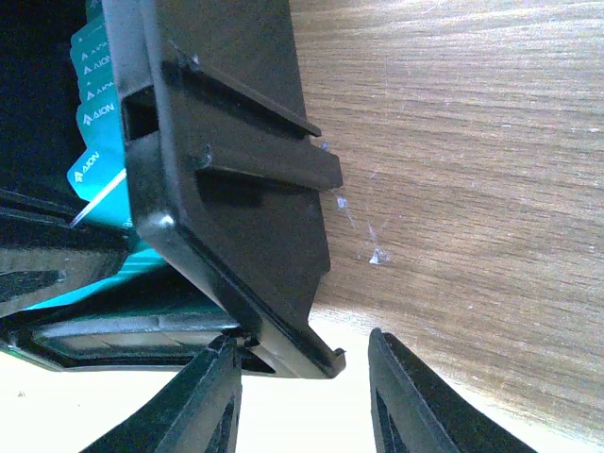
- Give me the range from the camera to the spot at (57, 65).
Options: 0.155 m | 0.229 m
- 0.155 m
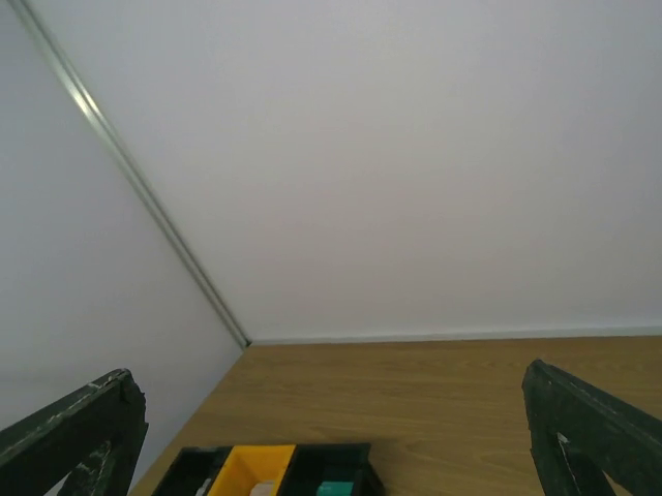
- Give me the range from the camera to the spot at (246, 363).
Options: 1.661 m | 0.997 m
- 0.997 m
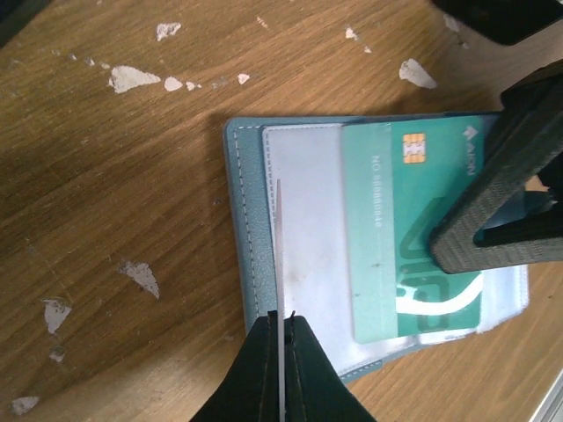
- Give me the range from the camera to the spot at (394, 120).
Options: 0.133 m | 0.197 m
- 0.133 m
